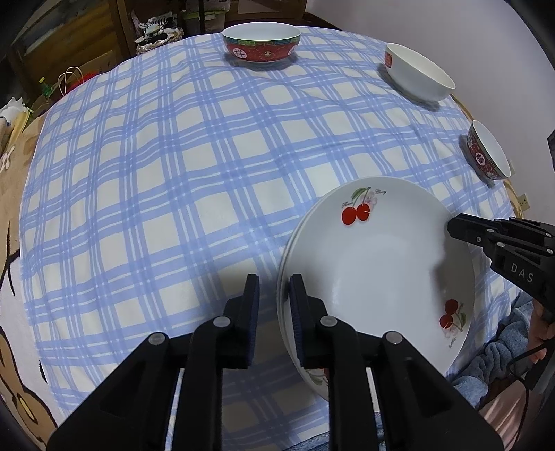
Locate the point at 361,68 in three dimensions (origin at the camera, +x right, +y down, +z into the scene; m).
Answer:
(0.146, -0.266, 0.268)

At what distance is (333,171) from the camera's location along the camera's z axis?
18.9 cm

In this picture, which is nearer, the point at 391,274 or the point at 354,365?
the point at 354,365

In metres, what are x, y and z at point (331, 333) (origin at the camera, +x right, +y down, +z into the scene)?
(0.020, 0.039, 0.069)

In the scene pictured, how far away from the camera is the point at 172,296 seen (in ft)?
0.47

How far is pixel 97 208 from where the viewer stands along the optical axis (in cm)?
15.4

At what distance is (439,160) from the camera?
0.21m

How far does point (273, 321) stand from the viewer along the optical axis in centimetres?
14.7

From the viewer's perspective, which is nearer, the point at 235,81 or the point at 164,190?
the point at 164,190

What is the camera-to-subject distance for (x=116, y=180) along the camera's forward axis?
0.542 ft

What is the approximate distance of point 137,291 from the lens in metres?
0.14

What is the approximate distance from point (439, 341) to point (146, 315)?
0.26m

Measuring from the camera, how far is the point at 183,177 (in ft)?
0.56

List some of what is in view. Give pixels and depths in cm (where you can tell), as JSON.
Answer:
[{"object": "wide red bowl", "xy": [260, 43], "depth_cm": 18.7}, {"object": "small red bowl", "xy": [489, 150]}, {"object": "white bowl", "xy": [418, 70], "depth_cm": 19.3}, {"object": "checked tablecloth", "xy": [156, 173], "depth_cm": 17.1}]

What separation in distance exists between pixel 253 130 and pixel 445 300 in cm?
25.2

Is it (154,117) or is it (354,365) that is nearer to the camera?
(354,365)

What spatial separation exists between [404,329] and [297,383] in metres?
0.10

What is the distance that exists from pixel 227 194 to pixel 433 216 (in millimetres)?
187
